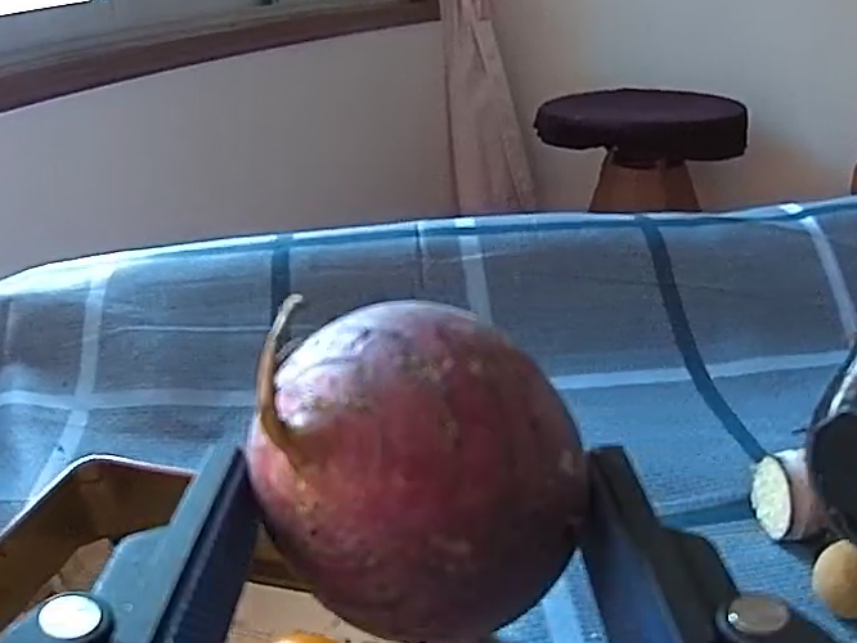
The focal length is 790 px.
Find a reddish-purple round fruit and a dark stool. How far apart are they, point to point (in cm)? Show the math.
Reddish-purple round fruit: pixel (420, 473), depth ~ 9.3 cm
Dark stool: pixel (655, 131), depth ~ 196.6 cm
Offset across the image ~ 73.2 cm
Depth offset = 196.6 - 9.3 = 187.3 cm
Distance = sqrt(offset across the image**2 + depth offset**2) = sqrt(73.2**2 + 187.3**2) = 201.1 cm
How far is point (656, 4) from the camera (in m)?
2.354
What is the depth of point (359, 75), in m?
2.046
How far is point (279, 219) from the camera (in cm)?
179.7
